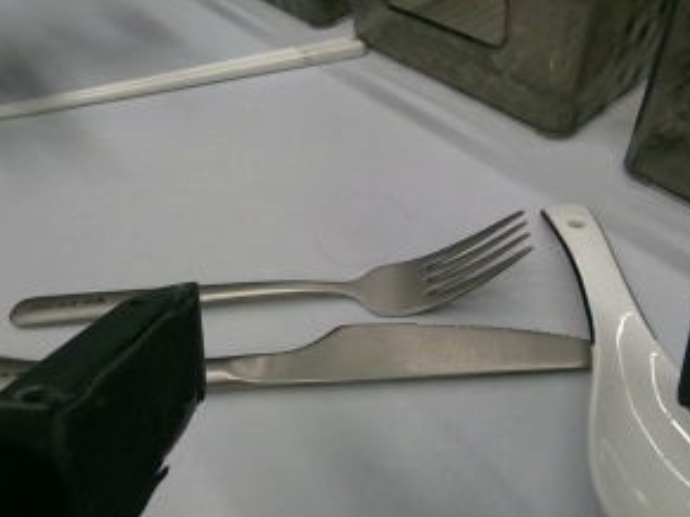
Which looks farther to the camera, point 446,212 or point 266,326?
point 446,212

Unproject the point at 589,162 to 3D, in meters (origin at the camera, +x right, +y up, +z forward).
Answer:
(0.102, 0.040, 0.207)

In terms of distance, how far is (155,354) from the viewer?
0.235ft

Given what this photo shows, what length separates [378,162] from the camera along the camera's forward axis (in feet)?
0.75

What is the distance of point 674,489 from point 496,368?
0.05 metres

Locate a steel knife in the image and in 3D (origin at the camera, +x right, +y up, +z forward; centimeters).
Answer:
[397, 354], at (1.7, -3.1, 16.3)

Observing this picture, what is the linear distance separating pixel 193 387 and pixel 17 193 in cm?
22.7

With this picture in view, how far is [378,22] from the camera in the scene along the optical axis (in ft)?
0.90

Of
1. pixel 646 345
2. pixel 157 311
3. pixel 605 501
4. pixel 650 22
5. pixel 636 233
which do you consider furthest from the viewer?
pixel 650 22

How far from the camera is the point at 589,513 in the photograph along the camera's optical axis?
12.5cm

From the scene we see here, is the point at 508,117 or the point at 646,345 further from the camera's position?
the point at 508,117

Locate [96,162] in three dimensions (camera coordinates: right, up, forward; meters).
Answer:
(-0.122, 0.047, 0.265)

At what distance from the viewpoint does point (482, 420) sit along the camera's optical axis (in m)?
0.15

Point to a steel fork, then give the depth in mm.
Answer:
[361, 290], 184 mm

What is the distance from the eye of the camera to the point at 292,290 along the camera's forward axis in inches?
7.39

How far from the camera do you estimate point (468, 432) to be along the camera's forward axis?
145 mm

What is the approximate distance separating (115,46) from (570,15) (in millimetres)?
288

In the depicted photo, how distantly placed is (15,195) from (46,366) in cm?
23.2

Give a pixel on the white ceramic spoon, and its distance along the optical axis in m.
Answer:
(646, 416), 0.127 m

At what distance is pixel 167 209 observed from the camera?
23.2 cm
